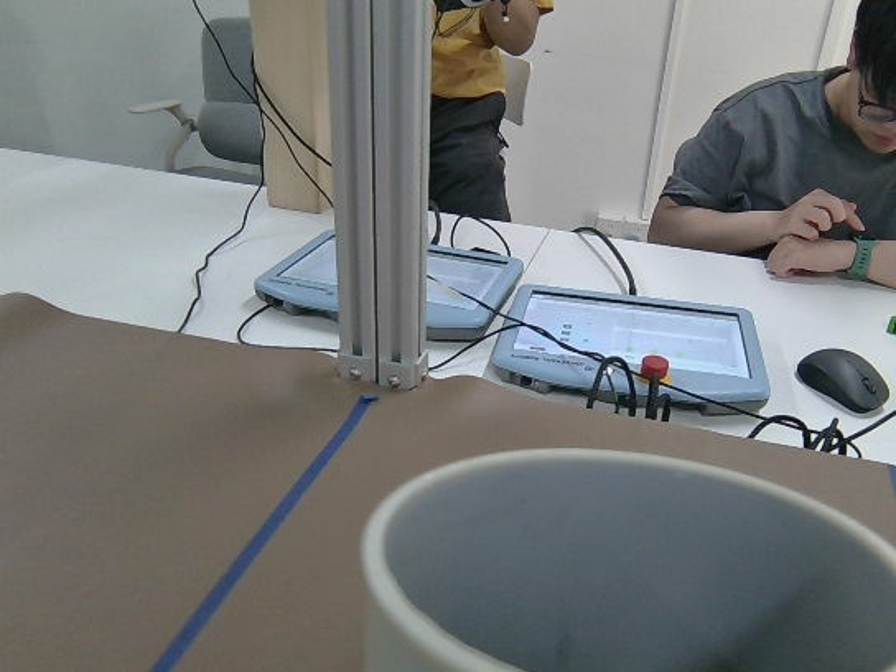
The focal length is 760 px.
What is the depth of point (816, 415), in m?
0.824
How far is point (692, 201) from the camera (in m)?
1.311
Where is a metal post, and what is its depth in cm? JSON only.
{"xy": [381, 182], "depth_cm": 52.3}
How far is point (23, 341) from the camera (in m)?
0.632
